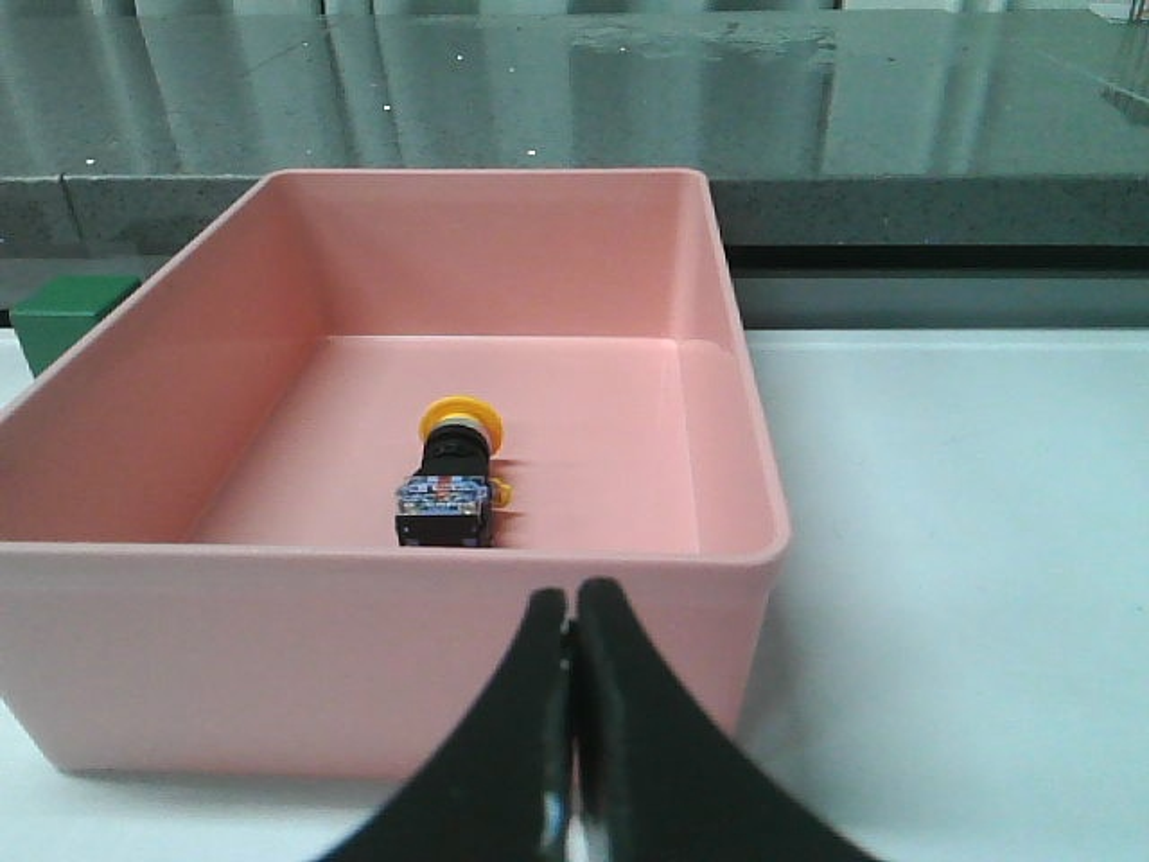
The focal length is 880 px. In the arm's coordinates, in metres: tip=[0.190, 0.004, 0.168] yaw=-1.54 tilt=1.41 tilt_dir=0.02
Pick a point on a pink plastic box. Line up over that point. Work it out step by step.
Pink plastic box: pixel (735, 343)
Spot straight below the gripper: below the image
Offset right in the image ≈ 0.055 m
Offset up in the image ≈ 0.199 m
Image right, in the arm's axes = (cos(yaw), sin(yaw)) = (cos(-1.54), sin(-1.54)) = (0.031, -1.000)
Image up, in the arm's axes = (-sin(yaw), cos(yaw)) = (1.000, 0.031)
Move = offset right × image right + offset up × image up = 0.055 × (0.031, -1.000) + 0.199 × (1.000, 0.031) = (0.201, -0.049) m
New position = tip + move = (0.190, 0.004) + (0.201, -0.049) = (0.391, -0.045) m
Distance to move = √(0.201² + (-0.049)²) = 0.207 m
Already lined up (within 0.02 m)? 0.207 ≥ 0.02, so no
